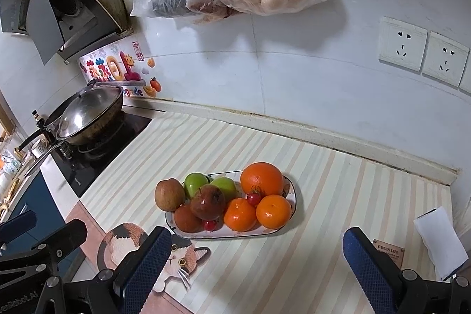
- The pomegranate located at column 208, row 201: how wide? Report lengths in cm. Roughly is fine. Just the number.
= 7
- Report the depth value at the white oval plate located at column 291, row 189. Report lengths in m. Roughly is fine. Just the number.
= 0.44
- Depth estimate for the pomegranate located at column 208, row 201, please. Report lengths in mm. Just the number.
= 368
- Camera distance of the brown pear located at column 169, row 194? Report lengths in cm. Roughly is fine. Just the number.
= 40
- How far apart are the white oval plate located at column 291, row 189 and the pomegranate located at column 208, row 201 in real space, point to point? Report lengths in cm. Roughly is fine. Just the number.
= 17
